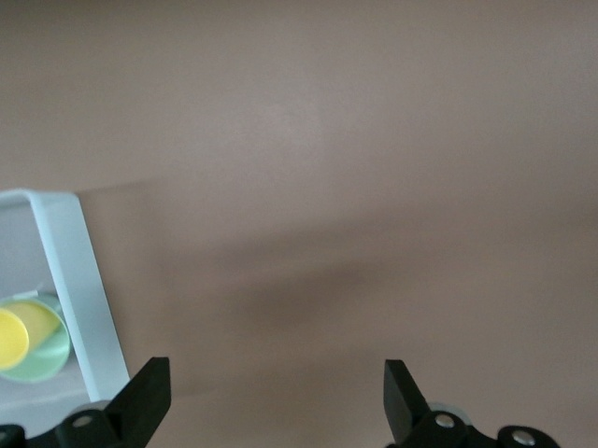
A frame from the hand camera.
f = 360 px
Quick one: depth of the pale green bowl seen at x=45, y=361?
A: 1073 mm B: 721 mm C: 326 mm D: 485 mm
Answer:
D
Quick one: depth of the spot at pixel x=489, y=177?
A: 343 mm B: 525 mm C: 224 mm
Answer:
B
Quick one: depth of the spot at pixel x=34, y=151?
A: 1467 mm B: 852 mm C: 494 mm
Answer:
C
